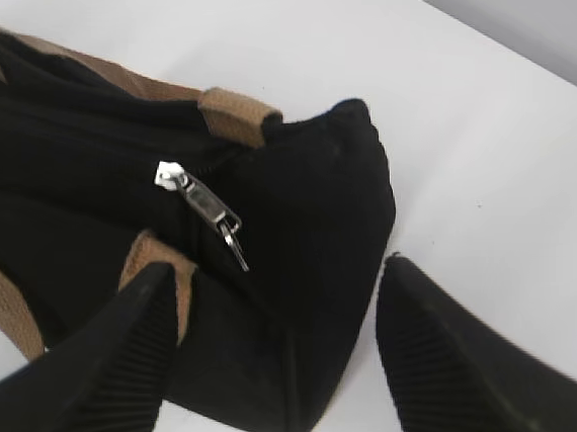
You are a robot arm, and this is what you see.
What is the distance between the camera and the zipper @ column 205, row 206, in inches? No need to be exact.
around 7 inches
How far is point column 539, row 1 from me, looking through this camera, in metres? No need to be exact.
around 0.36 metres
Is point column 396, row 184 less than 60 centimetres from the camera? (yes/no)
yes
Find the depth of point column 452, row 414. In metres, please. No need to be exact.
around 0.08 metres
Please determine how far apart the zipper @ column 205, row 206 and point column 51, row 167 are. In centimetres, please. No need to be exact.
around 6 centimetres
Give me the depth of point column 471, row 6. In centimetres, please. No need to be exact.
around 40 centimetres
